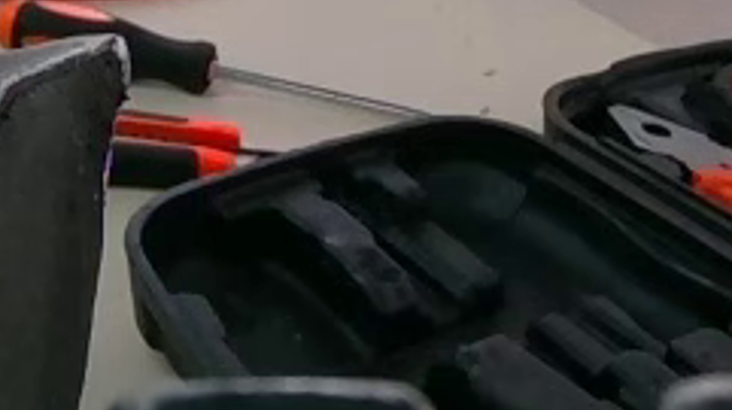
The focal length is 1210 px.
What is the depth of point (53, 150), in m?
0.08
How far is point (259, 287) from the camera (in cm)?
32.5
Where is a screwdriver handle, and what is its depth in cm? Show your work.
Location: (171, 65)
Endpoints: (1, 15), (214, 68)
Span in pixels = sqrt((214 - 1)**2 + (68 - 15)**2) = 219 px
Physical span ~ 8.8 cm
Distance from the camera = focal length * physical span / span in pixels = 1210 * 8.8 / 219 = 48.6 cm
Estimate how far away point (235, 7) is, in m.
0.55
